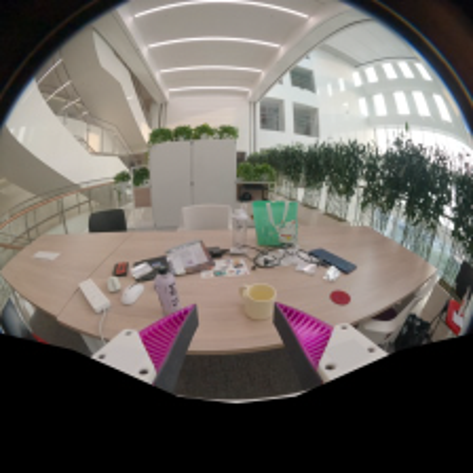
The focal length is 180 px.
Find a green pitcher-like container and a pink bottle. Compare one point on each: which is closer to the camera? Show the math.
Green pitcher-like container: at (275, 222), depth ≈ 104.1 cm
Pink bottle: at (165, 286), depth ≈ 48.5 cm
Comparison: 48.5 < 104.1
Closer to the camera: pink bottle
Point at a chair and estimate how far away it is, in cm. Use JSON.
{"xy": [106, 218], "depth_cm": 152.6}
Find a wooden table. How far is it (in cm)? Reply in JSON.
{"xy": [85, 258], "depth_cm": 82.6}
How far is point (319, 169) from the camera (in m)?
3.40
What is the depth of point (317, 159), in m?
3.43
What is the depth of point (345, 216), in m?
3.03
